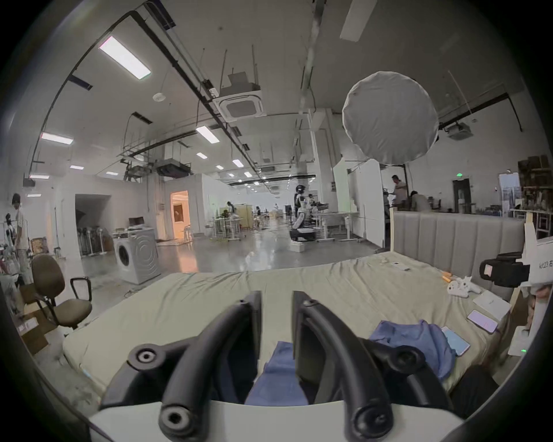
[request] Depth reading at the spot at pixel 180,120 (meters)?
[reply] Depth: 5.10 meters.
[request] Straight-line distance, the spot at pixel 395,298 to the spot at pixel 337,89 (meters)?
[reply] I get 6.47 meters.
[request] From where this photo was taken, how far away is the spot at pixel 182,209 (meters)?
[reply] Maybe 6.91 meters.
